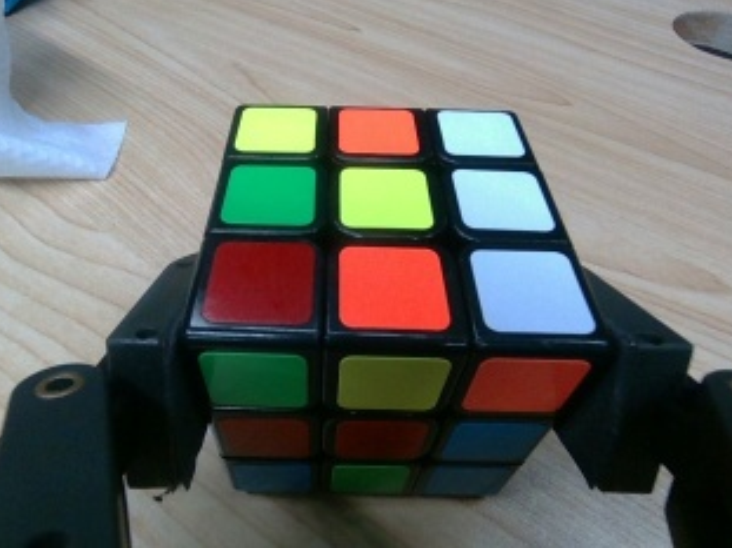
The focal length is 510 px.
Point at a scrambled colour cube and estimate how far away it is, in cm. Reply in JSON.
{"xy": [375, 219], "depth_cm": 7.0}
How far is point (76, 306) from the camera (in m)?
0.14
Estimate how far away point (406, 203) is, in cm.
7.3
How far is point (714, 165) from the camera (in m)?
0.18
